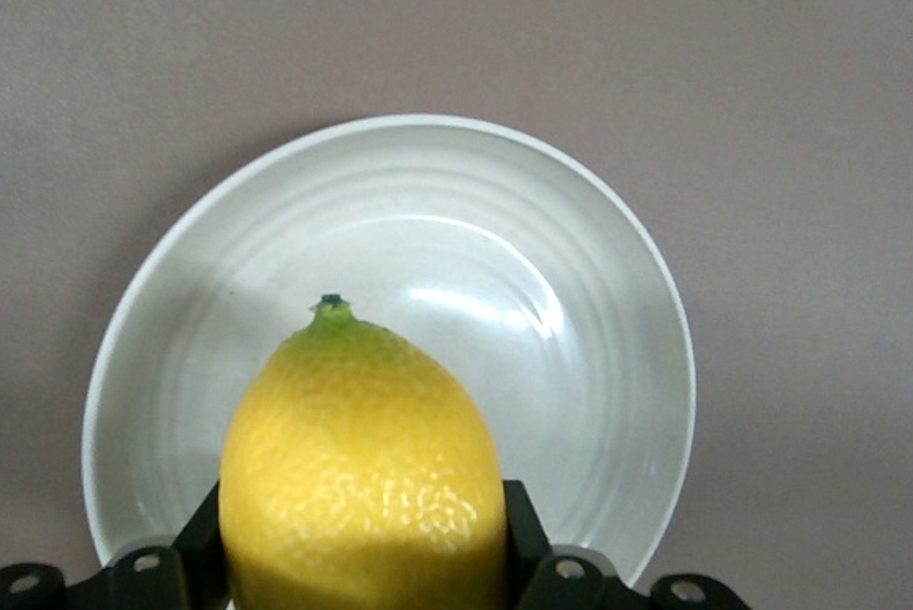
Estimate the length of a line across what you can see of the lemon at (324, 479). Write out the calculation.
Real size ≈ 5.8 cm
Edge pixels: (220, 479), (500, 479)
Apparent size = 500 − 220 = 280 px
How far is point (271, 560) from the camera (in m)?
0.11
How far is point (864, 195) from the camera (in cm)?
26.6
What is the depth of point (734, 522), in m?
0.27
